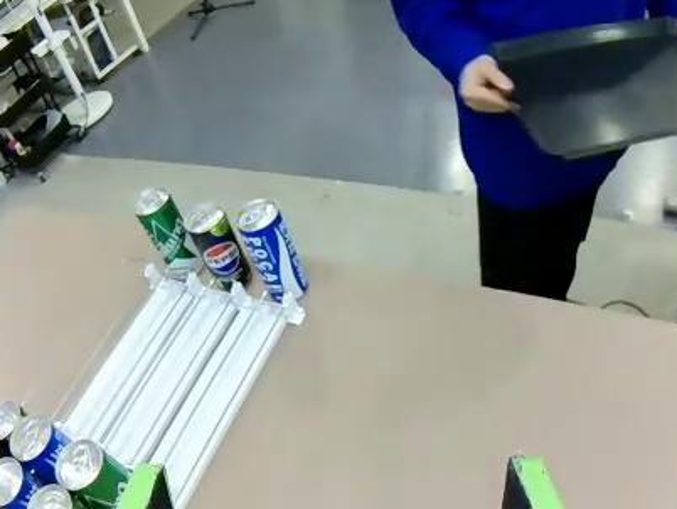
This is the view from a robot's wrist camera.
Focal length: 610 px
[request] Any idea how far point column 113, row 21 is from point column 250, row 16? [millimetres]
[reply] Approximately 1208 millimetres.
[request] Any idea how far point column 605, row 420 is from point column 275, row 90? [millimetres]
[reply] Approximately 2578 millimetres.
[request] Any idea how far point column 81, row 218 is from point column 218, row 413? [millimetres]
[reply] Approximately 524 millimetres.
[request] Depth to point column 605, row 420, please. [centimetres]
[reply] 55.8 centimetres from the camera.
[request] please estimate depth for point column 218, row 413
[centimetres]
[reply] 66.1 centimetres from the camera.
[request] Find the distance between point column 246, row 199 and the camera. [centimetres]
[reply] Close to 235.0 centimetres.
